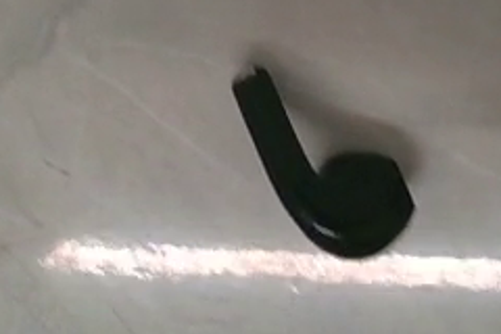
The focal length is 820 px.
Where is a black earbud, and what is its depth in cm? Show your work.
Pixel: (351, 205)
Opposite edges: (247, 126), (397, 232)
Apparent size = sqrt((397 - 247)^2 + (232 - 126)^2) = 184 px
Actual size: about 2.7 cm
Distance = focal length * actual size / apparent size = 820 * 2.7 / 184 = 12.0 cm
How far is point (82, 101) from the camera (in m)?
0.133
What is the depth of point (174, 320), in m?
0.144
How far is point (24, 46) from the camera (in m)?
0.131
